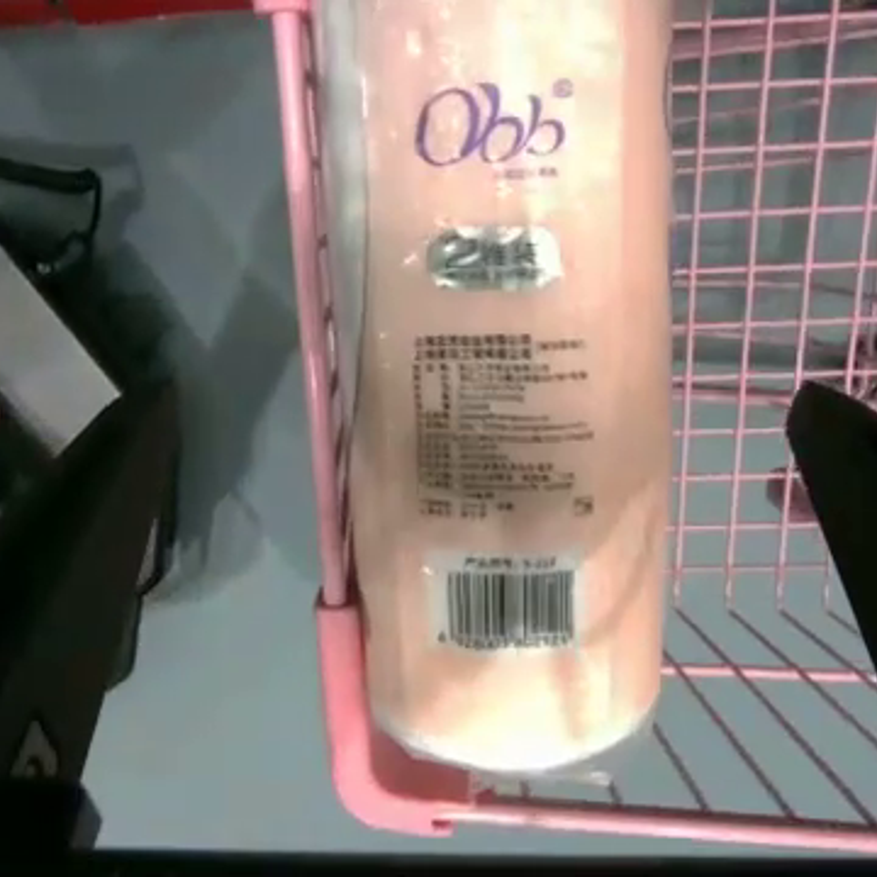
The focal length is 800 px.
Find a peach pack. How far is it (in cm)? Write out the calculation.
Pixel: (490, 293)
Edge pixels: (358, 388), (665, 383)
Span in the image = sqrt((665 - 358)^2 + (388 - 383)^2) = 307 px
Actual span: about 7.2 cm
Distance = focal length * actual span / span in the image = 800 * 7.2 / 307 = 18.8 cm
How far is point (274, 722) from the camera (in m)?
1.14
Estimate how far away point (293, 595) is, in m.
1.06
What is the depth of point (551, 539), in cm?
18.6
